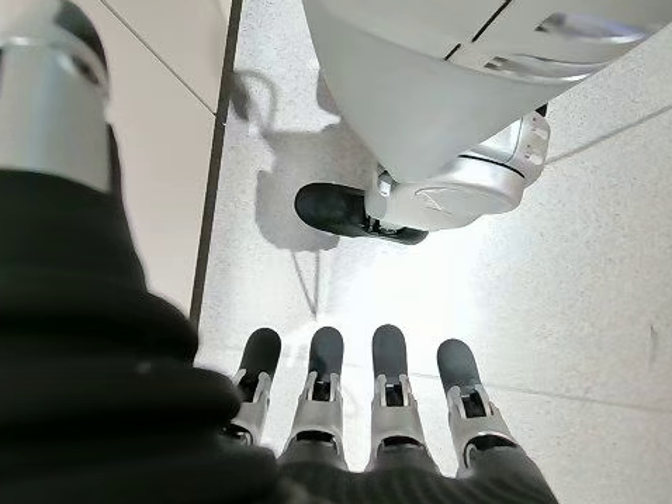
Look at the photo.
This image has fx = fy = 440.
Q: Compute the depth of pixel (397, 323) in camera coordinates. Use m. A rough figure will do.
A: It's roughly 0.60 m from the lens.
Q: Find the distance between pixel (553, 142) and pixel (397, 323). Use m. A rough figure will do.
A: About 0.33 m.
Q: Estimate the true distance between pixel (522, 365) and pixel (575, 135). Use m. A rough figure will do.
A: I get 0.32 m.
Q: What's the z-distance of pixel (553, 142) from the camera? Use m. A rough figure will do.
A: I'd estimate 0.61 m.
